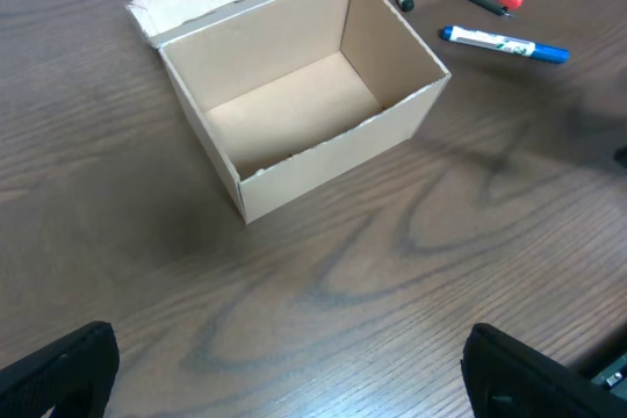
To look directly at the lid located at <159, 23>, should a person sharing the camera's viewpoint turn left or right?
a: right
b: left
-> b
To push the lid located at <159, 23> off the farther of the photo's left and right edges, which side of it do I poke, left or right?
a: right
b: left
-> b
